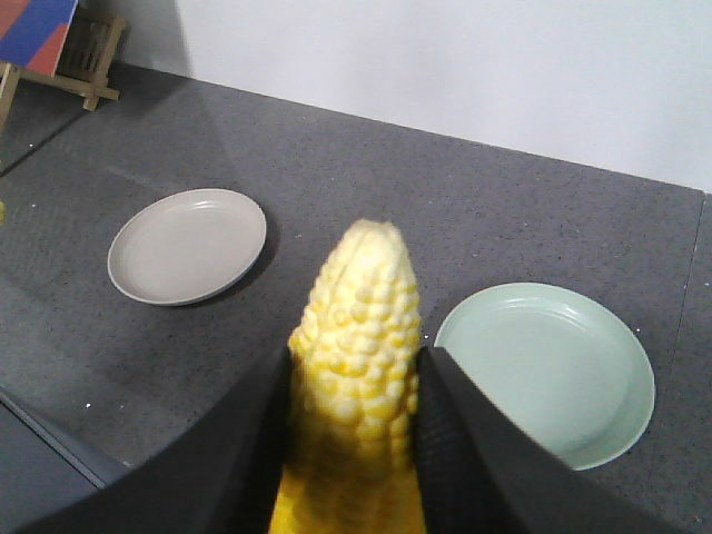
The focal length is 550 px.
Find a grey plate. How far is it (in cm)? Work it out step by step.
Location: (187, 246)
Endpoints: (111, 279), (263, 216)
Span in the image = √((263 - 111)² + (279 - 216)²) = 165 px
True span ≈ 19.9 cm
Distance from the camera = focal length · true span / span in the image = 550 · 19.9 / 165 = 66.3 cm
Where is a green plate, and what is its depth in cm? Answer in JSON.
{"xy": [545, 373], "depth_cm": 52.8}
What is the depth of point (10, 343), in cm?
63.8
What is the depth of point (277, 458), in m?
0.079
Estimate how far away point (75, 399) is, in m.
0.579
